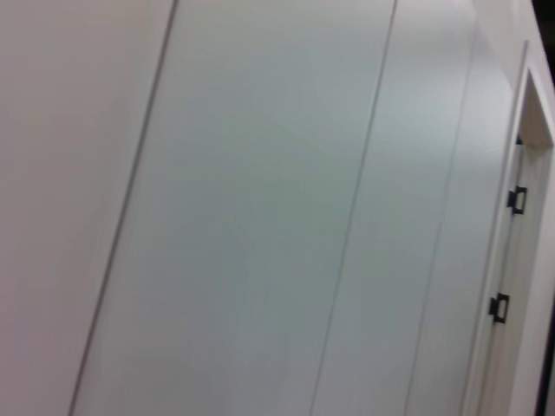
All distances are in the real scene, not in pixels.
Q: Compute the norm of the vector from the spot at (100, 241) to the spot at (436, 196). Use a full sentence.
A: The vector from the spot at (100, 241) to the spot at (436, 196) has a length of 0.735 m.
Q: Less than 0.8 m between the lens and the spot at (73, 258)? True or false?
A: true
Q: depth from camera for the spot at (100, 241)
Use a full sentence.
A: Measured from the camera, the spot at (100, 241) is 0.395 m away.
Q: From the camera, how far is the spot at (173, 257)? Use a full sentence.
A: The range from the camera to the spot at (173, 257) is 0.456 m.
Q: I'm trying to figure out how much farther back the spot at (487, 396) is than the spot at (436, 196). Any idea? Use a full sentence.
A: Seen from the camera, the spot at (487, 396) lies further off than the spot at (436, 196) by about 1.636 m.
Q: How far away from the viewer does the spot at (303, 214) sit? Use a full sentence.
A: From the lens, the spot at (303, 214) is about 0.614 m away.
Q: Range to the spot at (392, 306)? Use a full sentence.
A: In this image, the depth of the spot at (392, 306) is roughly 0.881 m.
